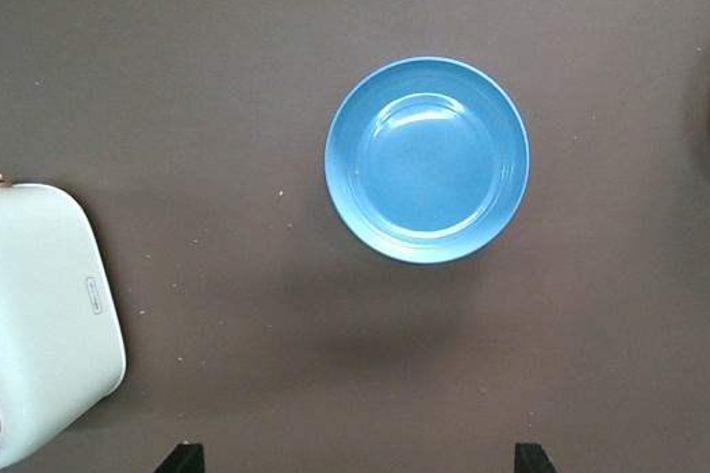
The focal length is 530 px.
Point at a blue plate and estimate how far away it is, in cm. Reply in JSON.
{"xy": [428, 147], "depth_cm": 52.2}
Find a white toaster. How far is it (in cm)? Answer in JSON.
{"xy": [41, 327], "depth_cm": 43.2}
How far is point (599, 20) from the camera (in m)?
0.506
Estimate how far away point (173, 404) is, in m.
0.579
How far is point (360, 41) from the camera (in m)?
0.507
